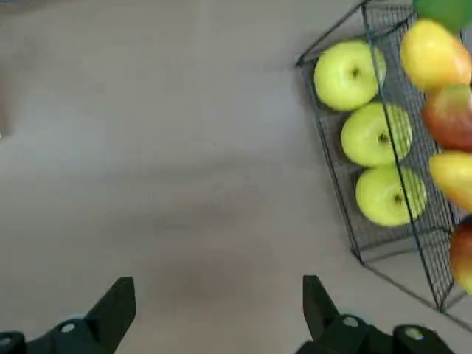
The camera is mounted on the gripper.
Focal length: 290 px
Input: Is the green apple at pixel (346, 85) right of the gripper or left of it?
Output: Looks like right.
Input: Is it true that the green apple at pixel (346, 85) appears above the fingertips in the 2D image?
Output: Yes.
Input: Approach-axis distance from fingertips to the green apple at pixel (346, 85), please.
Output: I'd say 31.3cm.
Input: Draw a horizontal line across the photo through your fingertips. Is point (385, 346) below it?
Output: Yes.
